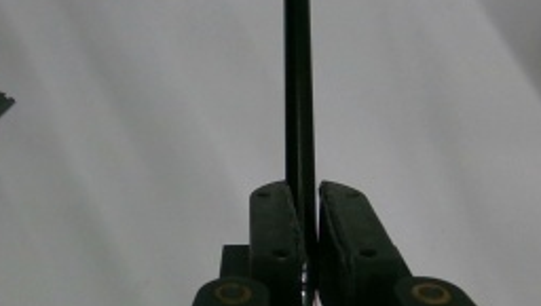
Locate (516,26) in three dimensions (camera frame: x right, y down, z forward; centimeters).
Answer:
(11.8, -6.0, 22.6)

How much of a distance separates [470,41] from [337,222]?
0.174 meters

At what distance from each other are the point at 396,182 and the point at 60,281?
0.542 feet

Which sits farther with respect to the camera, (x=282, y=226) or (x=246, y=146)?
(x=246, y=146)

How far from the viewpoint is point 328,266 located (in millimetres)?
84

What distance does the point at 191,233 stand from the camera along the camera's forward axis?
0.213 metres

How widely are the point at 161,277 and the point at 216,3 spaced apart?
136 millimetres

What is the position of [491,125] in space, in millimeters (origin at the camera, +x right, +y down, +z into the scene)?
(104, -13, 218)

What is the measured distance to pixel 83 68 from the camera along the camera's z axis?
8.99 inches

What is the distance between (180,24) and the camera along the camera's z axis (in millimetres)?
231

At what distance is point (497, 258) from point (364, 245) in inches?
6.28

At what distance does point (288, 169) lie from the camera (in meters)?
0.094

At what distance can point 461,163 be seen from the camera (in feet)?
0.708

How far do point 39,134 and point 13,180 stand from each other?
1.01 inches

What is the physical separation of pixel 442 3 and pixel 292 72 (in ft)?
0.528

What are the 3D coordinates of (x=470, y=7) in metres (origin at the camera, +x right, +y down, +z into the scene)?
(0.096, -0.070, 0.228)

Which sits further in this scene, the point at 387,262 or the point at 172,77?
the point at 172,77

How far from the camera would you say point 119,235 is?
21.4 centimetres

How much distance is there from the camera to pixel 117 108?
225 mm

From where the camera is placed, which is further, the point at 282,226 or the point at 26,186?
the point at 26,186

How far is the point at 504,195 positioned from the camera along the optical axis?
0.698ft
